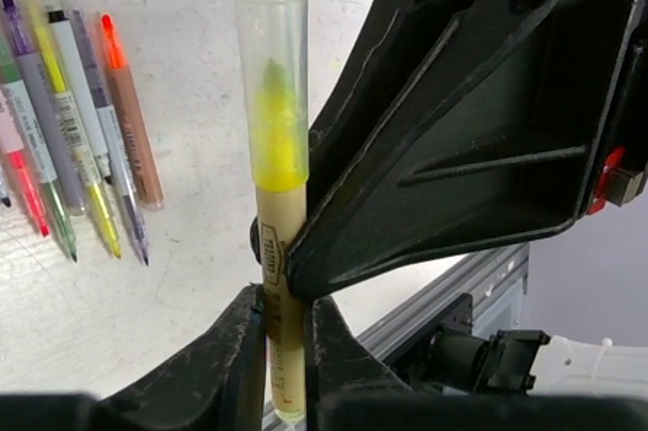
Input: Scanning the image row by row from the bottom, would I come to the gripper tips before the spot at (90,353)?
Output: No.
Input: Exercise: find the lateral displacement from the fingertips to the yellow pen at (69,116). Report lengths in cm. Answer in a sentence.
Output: Seen from the wrist camera, the yellow pen at (69,116) is offset from the fingertips by 11.3 centimeters to the left.
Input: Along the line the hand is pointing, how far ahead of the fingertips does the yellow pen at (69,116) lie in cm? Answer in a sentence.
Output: The gripper's remaining advance to be level with the yellow pen at (69,116) is 13.9 centimeters.
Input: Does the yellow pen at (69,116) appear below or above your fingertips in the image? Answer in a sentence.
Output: In the image, the yellow pen at (69,116) is above the fingertips.
